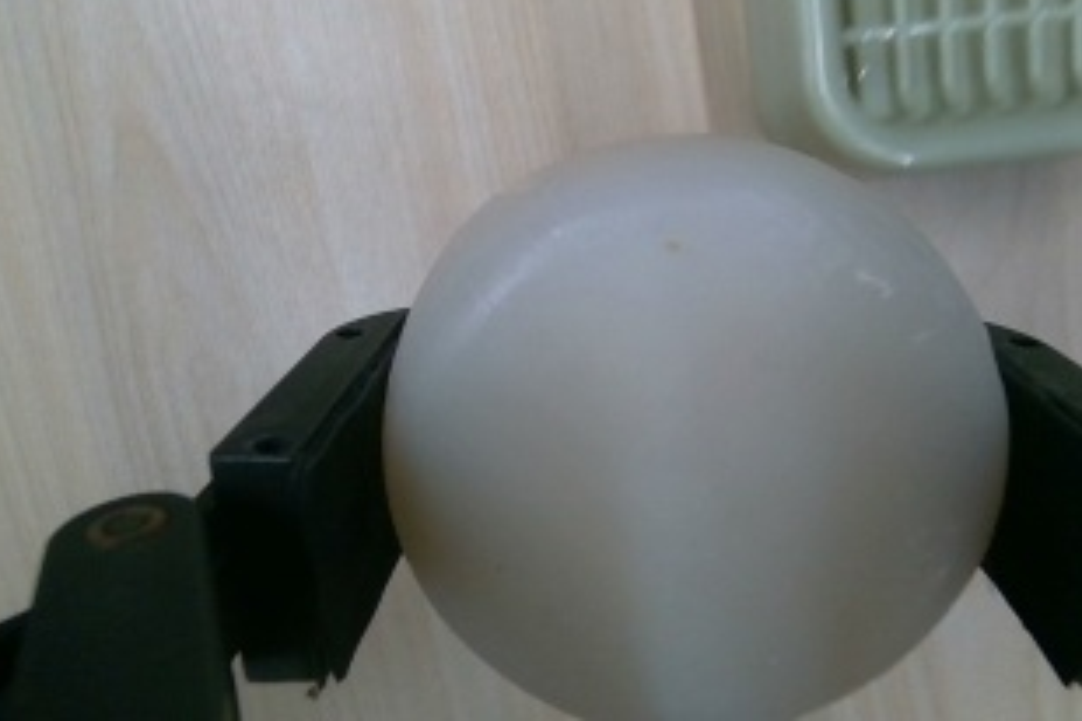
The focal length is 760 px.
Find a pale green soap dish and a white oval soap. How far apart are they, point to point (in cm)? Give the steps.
Pale green soap dish: at (905, 57), depth ≈ 13.6 cm
White oval soap: at (695, 446), depth ≈ 7.1 cm
Gap across the image ≈ 7.4 cm
Depth gap = 13.6 − 7.1 = 6.5 cm
Straight-line distance = √(gap across the image² + depth gap²) = √(7.4² + 6.5²) = 9.8 cm
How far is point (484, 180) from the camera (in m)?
0.165
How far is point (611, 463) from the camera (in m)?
0.072
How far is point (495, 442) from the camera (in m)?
0.073
